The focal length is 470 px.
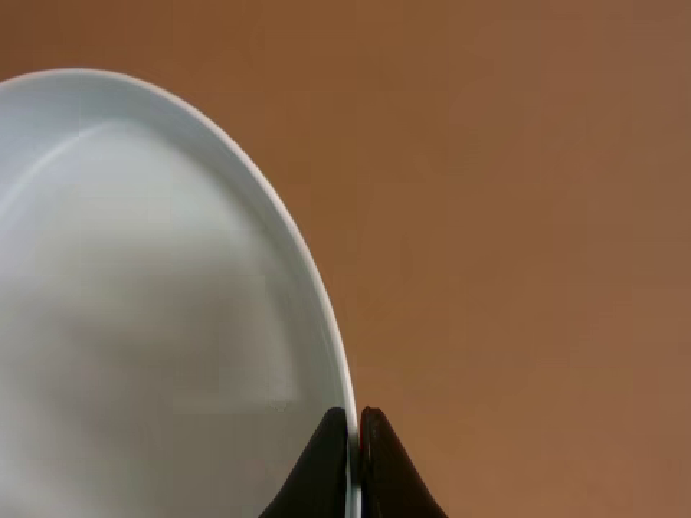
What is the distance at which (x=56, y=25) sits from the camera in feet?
1.03

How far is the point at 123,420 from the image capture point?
0.391ft

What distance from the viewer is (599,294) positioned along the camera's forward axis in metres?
0.26

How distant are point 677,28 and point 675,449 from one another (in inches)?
8.99

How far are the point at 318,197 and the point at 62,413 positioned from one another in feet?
0.62

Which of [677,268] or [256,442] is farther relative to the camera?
[677,268]

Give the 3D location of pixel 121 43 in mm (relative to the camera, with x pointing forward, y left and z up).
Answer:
(304, 146, 141)

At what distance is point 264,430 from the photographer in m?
0.11

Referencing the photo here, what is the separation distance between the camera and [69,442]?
0.411 feet

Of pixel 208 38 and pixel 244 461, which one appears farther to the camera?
pixel 208 38

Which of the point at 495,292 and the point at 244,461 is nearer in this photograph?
the point at 244,461

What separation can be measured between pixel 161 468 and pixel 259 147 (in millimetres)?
213

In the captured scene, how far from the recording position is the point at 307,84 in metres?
0.28

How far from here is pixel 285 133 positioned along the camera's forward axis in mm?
287

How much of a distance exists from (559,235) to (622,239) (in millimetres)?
33

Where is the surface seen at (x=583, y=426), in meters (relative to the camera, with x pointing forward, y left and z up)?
(0.269, -0.139, -0.098)

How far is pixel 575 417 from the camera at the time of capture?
270 mm
